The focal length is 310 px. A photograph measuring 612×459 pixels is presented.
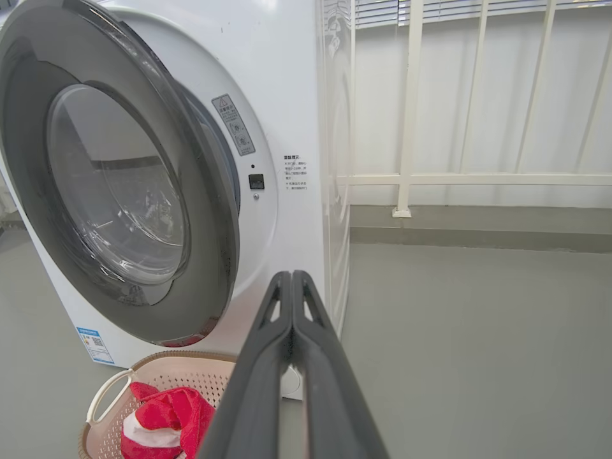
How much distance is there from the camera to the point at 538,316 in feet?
2.831

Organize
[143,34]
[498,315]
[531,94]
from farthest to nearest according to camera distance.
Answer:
[531,94], [498,315], [143,34]

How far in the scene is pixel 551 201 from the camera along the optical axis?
1354 millimetres

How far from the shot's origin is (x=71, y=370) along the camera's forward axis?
73.2 cm

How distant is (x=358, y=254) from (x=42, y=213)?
3.292 feet

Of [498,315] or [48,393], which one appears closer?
[48,393]

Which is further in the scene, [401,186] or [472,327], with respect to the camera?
[401,186]

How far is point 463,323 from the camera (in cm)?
85.6

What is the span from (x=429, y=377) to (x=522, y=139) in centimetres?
100.5

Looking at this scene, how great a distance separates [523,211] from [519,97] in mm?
441

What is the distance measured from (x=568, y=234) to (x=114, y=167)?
55.52 inches

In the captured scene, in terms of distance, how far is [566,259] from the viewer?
1130 mm

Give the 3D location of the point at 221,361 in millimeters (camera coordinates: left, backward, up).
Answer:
(165, -575, -256)

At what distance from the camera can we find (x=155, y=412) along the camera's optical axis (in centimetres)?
46.2

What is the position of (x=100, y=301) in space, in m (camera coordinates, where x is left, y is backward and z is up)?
(0.389, -0.548, -0.134)

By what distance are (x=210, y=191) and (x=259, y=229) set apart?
17.3 cm

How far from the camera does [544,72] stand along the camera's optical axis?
1.172m

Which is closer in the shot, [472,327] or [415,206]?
[472,327]

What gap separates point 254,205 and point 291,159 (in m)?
0.100

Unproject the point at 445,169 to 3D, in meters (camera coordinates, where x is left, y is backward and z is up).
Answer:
(-0.573, -1.368, 0.245)

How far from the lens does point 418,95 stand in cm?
129.3

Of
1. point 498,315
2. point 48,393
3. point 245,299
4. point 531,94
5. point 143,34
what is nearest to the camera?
point 143,34

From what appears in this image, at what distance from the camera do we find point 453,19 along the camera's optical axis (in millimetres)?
1165
